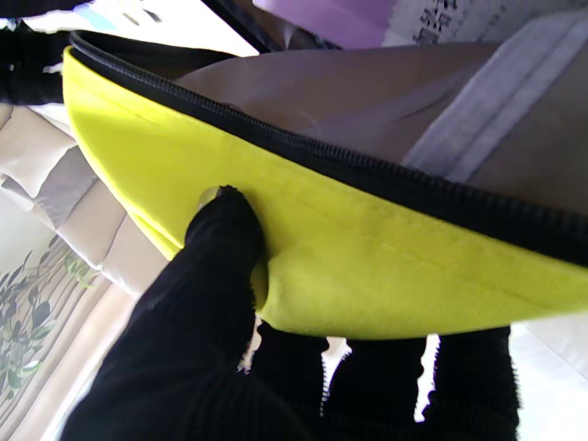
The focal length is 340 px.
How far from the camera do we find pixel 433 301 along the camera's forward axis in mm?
90

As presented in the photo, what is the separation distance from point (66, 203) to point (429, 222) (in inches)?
34.78

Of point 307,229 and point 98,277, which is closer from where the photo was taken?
point 307,229

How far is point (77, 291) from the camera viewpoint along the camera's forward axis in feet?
2.145

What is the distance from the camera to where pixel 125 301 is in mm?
614

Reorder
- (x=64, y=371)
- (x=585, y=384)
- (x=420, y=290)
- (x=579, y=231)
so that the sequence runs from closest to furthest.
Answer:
(x=579, y=231)
(x=420, y=290)
(x=585, y=384)
(x=64, y=371)

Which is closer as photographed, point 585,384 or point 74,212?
point 585,384

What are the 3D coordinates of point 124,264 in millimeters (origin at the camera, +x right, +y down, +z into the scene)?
(-326, 84, 631)

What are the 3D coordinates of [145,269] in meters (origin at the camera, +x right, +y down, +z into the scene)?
(-0.276, 0.090, 0.612)

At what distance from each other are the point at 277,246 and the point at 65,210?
0.832 m

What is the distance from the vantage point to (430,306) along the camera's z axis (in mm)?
91

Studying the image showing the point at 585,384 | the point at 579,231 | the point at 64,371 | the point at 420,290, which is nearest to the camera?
the point at 579,231

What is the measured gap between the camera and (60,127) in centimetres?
81.5

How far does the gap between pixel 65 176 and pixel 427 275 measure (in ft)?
3.002

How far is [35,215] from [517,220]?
3.063 feet

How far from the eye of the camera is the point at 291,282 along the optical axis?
11.2 cm

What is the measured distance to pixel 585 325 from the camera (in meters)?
0.476

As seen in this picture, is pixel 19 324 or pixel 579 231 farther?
pixel 19 324

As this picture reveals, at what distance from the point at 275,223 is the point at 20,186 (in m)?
0.948

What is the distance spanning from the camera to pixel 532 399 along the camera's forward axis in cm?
47.1

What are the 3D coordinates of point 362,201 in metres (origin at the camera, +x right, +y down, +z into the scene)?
(0.019, -0.005, 0.091)

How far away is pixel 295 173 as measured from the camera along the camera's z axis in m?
0.100
